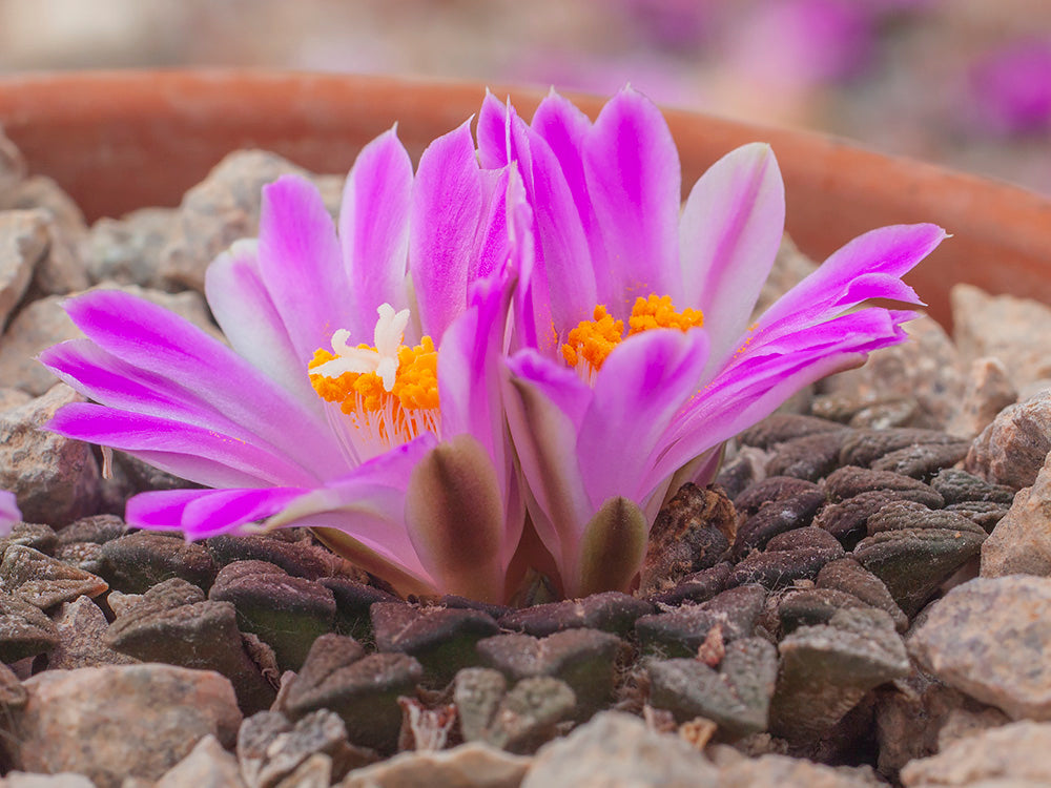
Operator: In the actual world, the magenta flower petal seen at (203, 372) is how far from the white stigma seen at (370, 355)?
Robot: 1.4cm
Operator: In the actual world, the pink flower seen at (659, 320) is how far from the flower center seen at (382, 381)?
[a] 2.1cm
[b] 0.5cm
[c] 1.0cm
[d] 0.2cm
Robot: [a] 2.1cm
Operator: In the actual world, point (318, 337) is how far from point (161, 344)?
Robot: 1.2cm
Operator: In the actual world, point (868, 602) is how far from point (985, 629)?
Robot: 0.9cm
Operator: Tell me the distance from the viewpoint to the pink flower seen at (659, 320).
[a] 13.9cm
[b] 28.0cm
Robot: [a] 13.9cm
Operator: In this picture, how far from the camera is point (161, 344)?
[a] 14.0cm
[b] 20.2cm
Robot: [a] 14.0cm
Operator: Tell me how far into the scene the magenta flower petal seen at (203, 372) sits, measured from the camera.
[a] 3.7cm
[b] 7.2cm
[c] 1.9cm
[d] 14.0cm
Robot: [d] 14.0cm
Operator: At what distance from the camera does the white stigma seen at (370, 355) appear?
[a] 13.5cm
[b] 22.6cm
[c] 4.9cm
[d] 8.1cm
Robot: [a] 13.5cm
